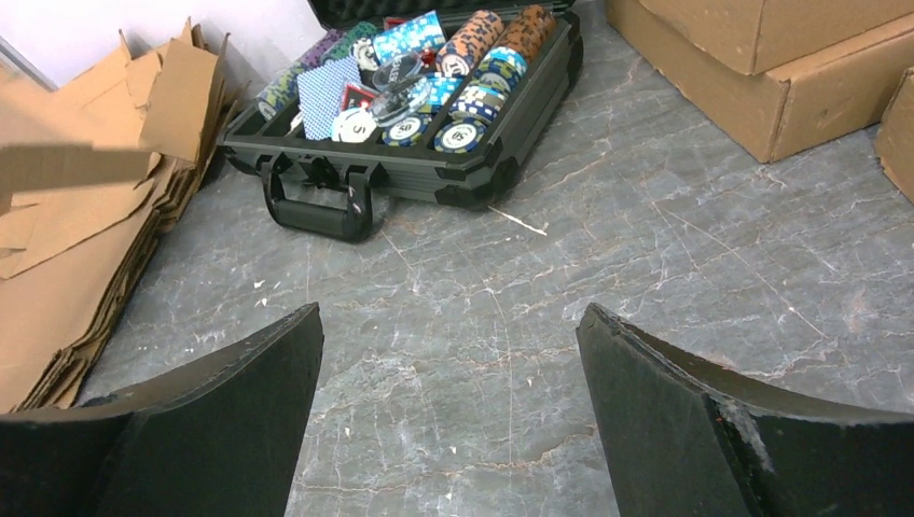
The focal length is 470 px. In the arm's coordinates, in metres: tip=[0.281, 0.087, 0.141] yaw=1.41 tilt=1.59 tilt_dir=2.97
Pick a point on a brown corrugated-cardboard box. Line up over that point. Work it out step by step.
Brown corrugated-cardboard box: at (892, 162)
Spot straight below the gripper: (539, 446)
Offset right in the picture ~ 0.224 m
Offset up in the picture ~ 0.131 m
Picture right, in the arm's axes = (cos(yaw), sin(yaw)) = (cos(1.41), sin(1.41)) = (0.160, 0.987)
Picture up, in the arm's axes = (-sin(yaw), cos(yaw)) = (-0.987, 0.160)
Move = offset right * picture right + offset up * picture up = 0.224 * (0.160, 0.987) + 0.131 * (-0.987, 0.160) = (-0.093, 0.242) m
Goal = tip + move = (0.281, 0.087) + (-0.093, 0.242) = (0.188, 0.329) m
Distance to move = sqrt((-0.093)**2 + 0.242**2) = 0.259 m
Already lined up (within 0.02 m)? 0.259 >= 0.02, so no
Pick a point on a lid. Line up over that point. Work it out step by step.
Lid: at (401, 99)
Spot straight below the gripper: (539, 446)
Offset right in the picture ~ -0.069 m
Offset up in the picture ~ 0.271 m
Picture right, in the arm's axes = (cos(yaw), sin(yaw)) = (cos(1.41), sin(1.41)) = (0.160, 0.987)
Picture up, in the arm's axes = (-sin(yaw), cos(yaw)) = (-0.987, 0.160)
Move = offset right * picture right + offset up * picture up = -0.069 * (0.160, 0.987) + 0.271 * (-0.987, 0.160) = (-0.279, -0.025) m
Goal = tip + move = (0.281, 0.087) + (-0.279, -0.025) = (0.002, 0.062) m
Distance to move = sqrt((-0.279)**2 + (-0.025)**2) = 0.280 m
Already lined up (within 0.02 m)? 0.280 >= 0.02, so no
